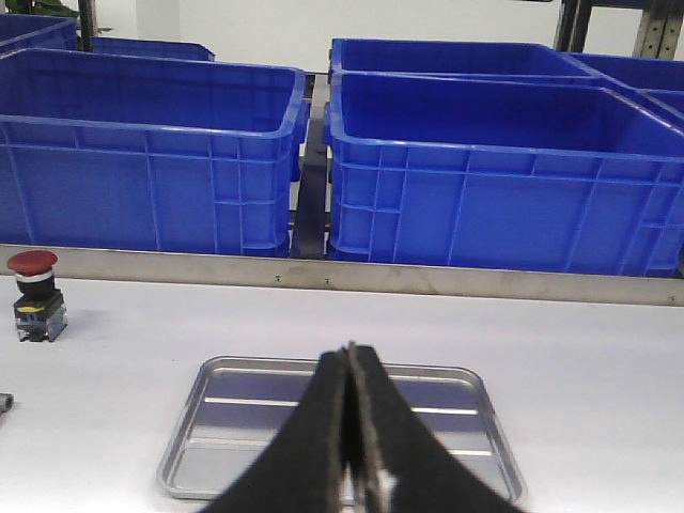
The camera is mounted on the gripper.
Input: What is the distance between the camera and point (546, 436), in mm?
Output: 394 millimetres, roughly.
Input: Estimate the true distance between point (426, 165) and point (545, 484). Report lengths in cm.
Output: They're about 30.3 centimetres apart.
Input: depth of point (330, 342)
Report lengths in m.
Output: Somewhere near 0.491 metres.
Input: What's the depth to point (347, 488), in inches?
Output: Close to 3.7 inches.
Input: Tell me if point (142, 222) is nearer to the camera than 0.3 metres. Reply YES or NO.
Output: NO
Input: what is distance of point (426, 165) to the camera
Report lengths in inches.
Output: Estimated at 20.8 inches.
